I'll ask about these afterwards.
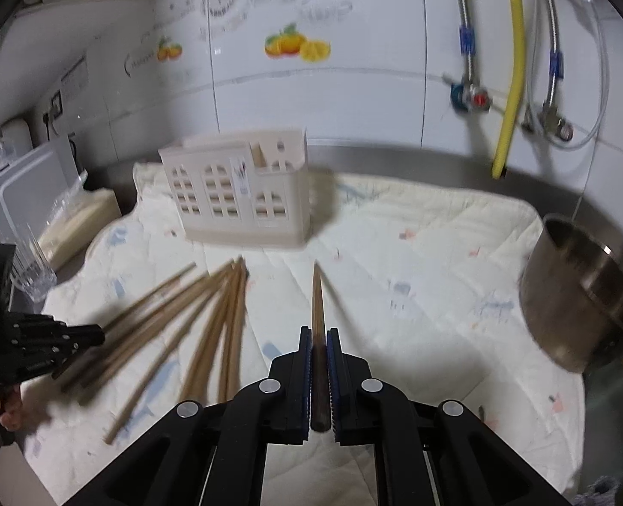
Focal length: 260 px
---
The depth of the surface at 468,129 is 0.302 m.
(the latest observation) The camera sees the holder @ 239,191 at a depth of 0.296 m.
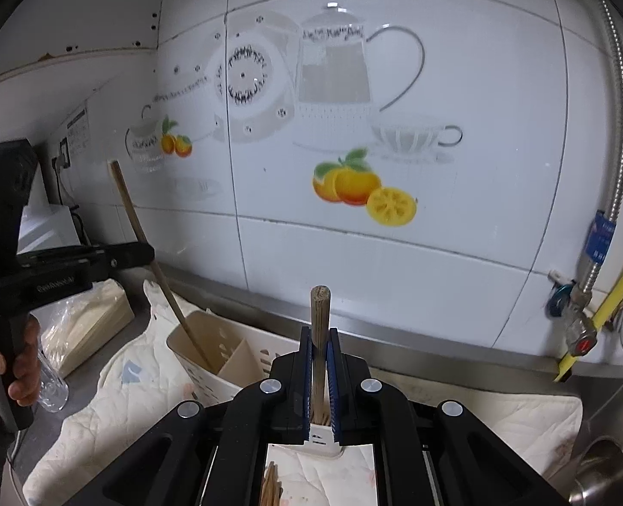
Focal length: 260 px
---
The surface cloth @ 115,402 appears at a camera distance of 0.273 m.
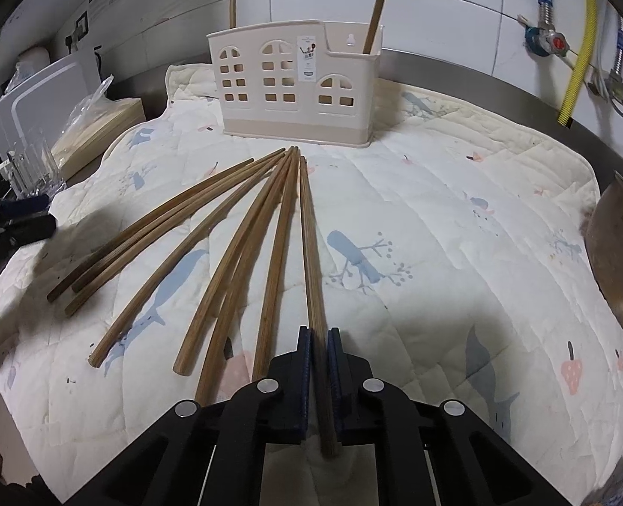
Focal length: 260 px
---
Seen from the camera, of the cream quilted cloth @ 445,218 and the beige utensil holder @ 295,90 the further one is the beige utensil holder.
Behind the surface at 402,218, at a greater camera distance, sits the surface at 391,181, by 0.036 m.
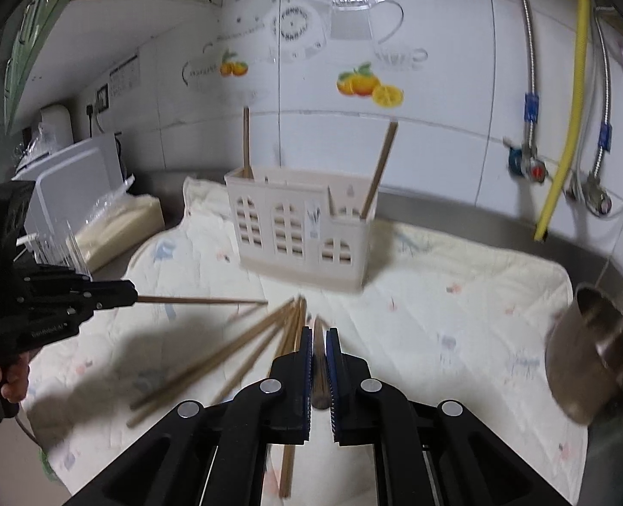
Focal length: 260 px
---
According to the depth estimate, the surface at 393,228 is 0.384 m from the camera.
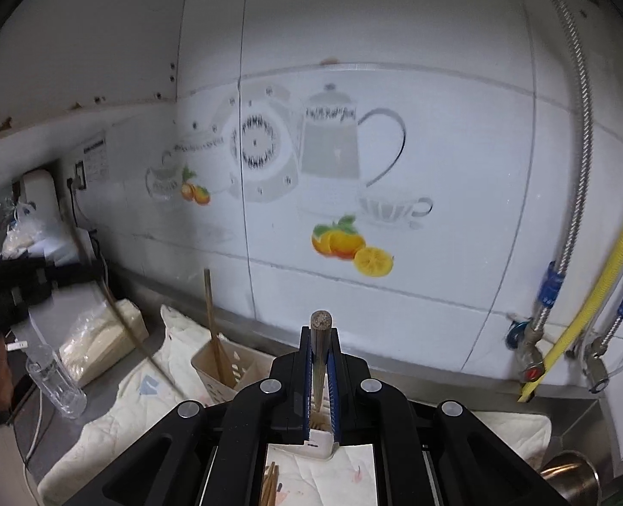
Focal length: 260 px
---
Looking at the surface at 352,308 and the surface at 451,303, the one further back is the surface at 352,308.
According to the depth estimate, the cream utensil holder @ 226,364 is 0.337 m from the camera.
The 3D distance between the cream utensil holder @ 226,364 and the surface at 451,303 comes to 0.308 m.
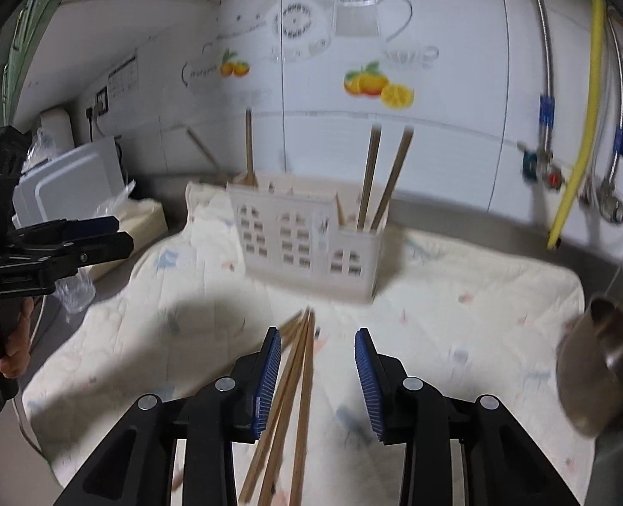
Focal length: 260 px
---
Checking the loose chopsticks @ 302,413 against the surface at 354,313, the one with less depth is the loose chopsticks @ 302,413.
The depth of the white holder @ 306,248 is 0.308 m.
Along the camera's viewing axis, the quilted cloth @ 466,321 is 0.294 m out.
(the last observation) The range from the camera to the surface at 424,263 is 0.364 m.
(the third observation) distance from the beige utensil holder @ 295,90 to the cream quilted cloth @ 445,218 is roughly 0.195 m
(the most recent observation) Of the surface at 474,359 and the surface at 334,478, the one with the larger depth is the surface at 474,359.
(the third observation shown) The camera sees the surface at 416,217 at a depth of 0.190 m.
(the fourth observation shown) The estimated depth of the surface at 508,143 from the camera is 0.276 m.
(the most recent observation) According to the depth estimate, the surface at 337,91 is 0.329 m from the camera.
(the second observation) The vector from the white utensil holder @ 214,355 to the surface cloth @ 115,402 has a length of 0.216 m.
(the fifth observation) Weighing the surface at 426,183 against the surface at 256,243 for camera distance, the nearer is the surface at 426,183.
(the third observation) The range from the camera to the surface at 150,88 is 0.408 m.
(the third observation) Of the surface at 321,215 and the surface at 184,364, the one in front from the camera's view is the surface at 184,364.
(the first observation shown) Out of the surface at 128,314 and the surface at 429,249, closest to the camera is the surface at 128,314.
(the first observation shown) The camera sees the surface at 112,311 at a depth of 0.253 m.
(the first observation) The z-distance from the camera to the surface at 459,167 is 0.318 m.
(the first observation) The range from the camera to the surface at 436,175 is 0.335 m.
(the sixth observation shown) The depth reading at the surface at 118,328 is 0.287 m.
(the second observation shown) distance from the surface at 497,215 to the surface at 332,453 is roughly 0.298 m
